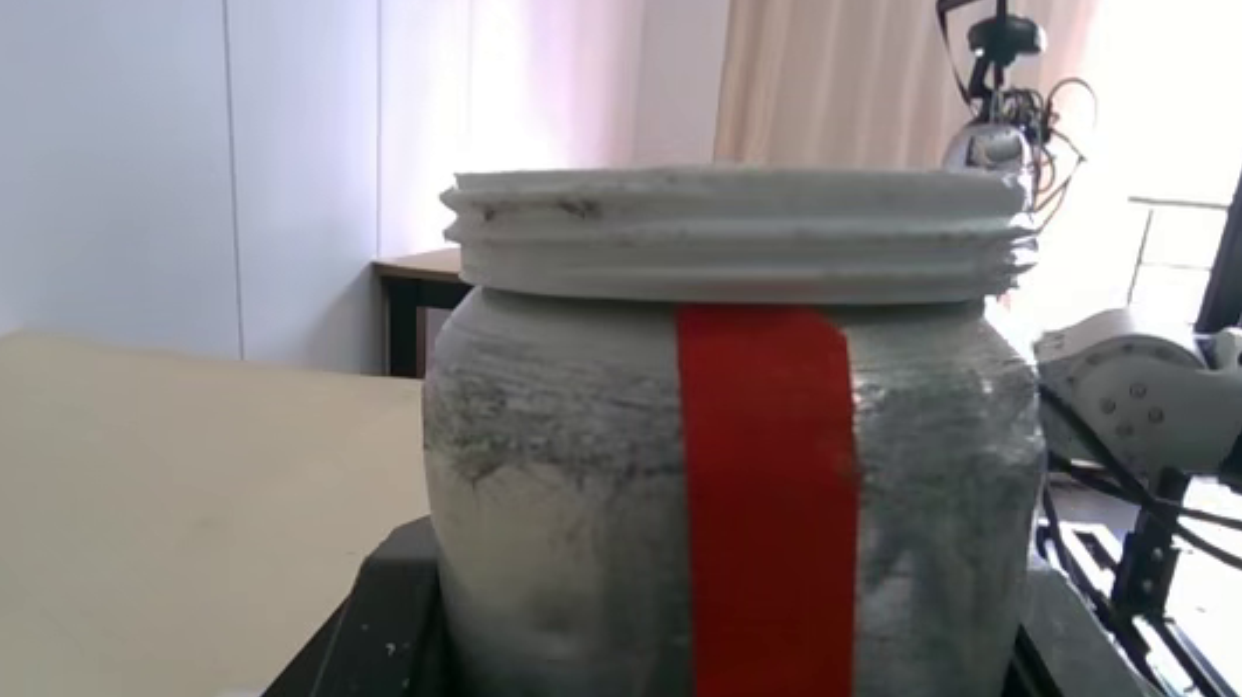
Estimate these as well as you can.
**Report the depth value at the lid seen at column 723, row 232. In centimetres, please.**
About 5.7 centimetres

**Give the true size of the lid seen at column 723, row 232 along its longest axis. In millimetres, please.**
About 40 millimetres

